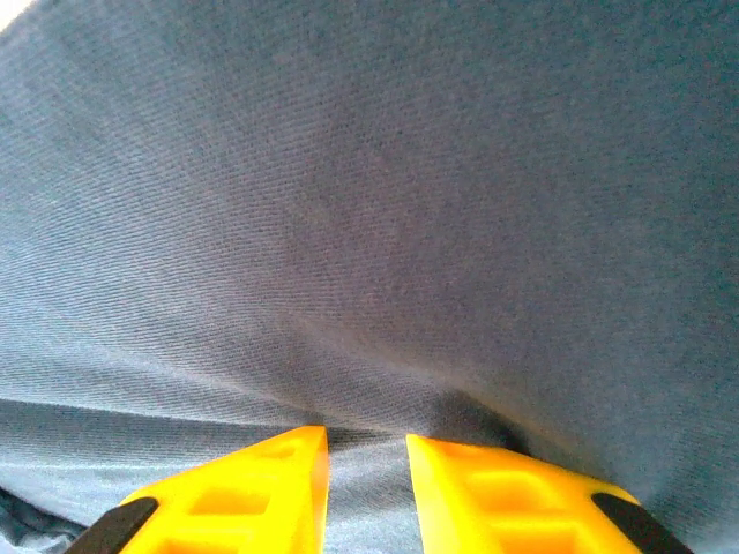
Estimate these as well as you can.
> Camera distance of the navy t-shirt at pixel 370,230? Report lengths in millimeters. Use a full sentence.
Relative to the camera, the navy t-shirt at pixel 370,230 sits at a depth of 65mm.
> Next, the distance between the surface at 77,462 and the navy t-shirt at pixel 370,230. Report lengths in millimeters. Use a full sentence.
The real-world distance between the surface at 77,462 and the navy t-shirt at pixel 370,230 is approximately 125mm.
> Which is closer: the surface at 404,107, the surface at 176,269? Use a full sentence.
Looking at the surface at 404,107 and the surface at 176,269, the camera sits closer to the surface at 404,107.
